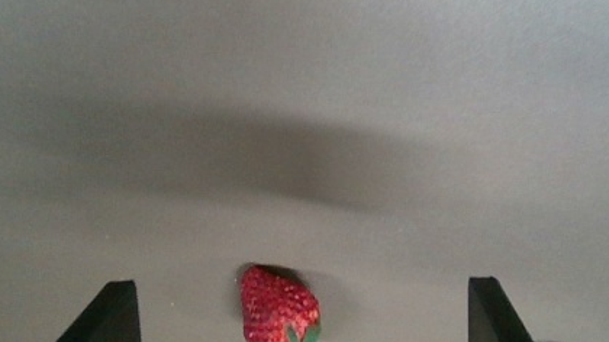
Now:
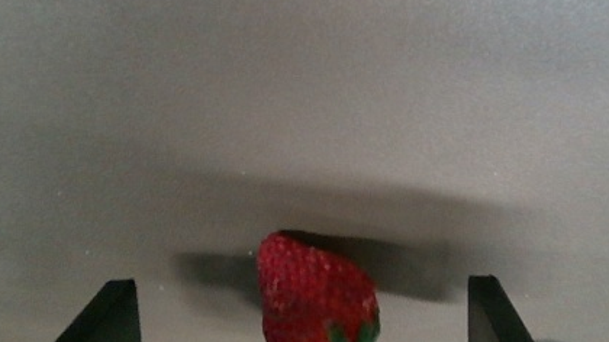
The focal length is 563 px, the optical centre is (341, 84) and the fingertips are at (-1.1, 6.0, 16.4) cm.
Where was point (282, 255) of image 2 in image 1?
[257, 282]
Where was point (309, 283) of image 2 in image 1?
[275, 300]
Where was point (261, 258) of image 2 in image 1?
[243, 283]
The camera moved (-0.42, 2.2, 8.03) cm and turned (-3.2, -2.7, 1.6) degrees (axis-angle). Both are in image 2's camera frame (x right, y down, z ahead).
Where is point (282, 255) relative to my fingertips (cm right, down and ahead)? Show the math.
Same point in image 1: (257, 282)
Lens distortion: small, but there's too little parallax to triangulate reliably
Depth by eye ≈ 14.4 cm
Right of the camera = (x - centre x) × depth / focal length = (282 - 341) × 14.4 / 563 = -1.5 cm
Down from the camera = (y - centre y) × depth / focal length = (255 - 84) × 14.4 / 563 = 4.4 cm
From the fingertips = (right, down, depth) - fingertips = (-1.5, 4.4, 14.4) - (-1.1, 6.0, 16.4) = (-0.4, -1.6, -2.0) cm
Is that point where the fingertips would close? no
